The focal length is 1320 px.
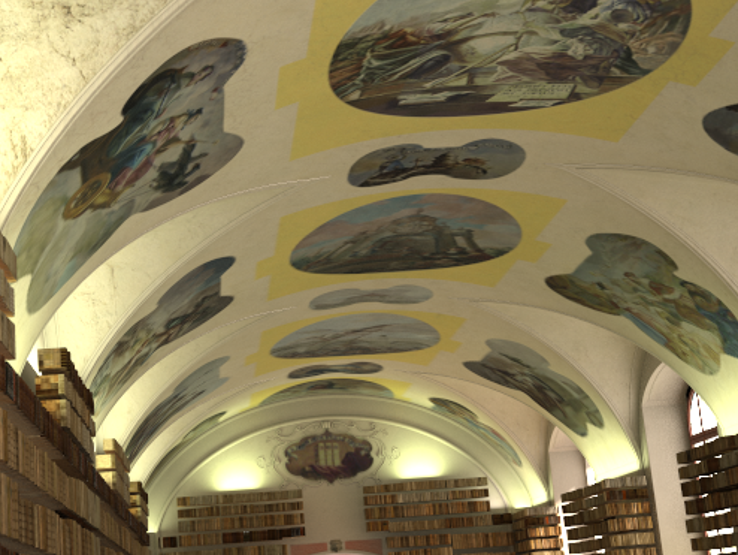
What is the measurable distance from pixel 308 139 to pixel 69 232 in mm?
3755

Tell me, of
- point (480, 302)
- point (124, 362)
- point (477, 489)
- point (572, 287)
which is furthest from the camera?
point (477, 489)

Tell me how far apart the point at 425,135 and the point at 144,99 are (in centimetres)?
567

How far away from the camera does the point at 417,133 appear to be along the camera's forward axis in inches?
674

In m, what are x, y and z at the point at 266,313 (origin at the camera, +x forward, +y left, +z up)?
(25.21, 1.96, -0.68)

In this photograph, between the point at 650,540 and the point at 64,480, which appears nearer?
the point at 64,480

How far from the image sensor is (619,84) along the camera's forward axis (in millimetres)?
15674

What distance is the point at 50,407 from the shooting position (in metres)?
14.9

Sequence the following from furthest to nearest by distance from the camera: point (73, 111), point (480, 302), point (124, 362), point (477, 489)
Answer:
point (477, 489), point (480, 302), point (124, 362), point (73, 111)

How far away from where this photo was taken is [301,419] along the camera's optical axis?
36959mm

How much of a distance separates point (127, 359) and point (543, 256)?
280 inches

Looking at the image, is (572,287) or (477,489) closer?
(572,287)

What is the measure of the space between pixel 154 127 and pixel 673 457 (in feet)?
57.5

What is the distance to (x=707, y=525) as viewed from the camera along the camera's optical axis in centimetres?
2211

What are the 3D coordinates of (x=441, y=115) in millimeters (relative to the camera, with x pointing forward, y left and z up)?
(16605, -890, 2008)

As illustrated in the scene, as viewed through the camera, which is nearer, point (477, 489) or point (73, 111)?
point (73, 111)

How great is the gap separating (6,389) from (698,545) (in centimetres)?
1518

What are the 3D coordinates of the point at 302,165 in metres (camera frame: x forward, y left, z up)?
(17.15, 0.87, 1.45)

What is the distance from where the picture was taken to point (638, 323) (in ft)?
77.2

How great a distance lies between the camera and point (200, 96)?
1323 centimetres

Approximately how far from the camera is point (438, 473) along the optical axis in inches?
1460

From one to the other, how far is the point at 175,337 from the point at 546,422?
15.0 metres

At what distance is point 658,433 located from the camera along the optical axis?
27799 millimetres
